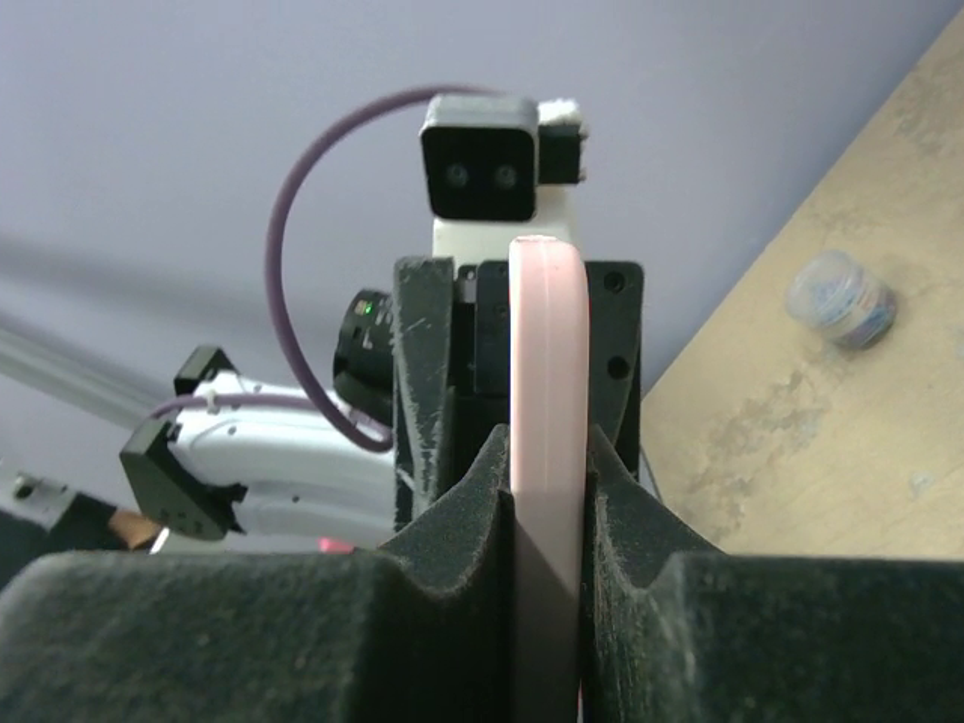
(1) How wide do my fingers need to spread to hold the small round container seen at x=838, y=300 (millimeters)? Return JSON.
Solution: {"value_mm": 71}
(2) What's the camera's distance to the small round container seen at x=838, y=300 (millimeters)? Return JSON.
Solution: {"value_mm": 454}
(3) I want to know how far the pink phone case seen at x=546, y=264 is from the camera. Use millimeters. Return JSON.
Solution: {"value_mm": 98}
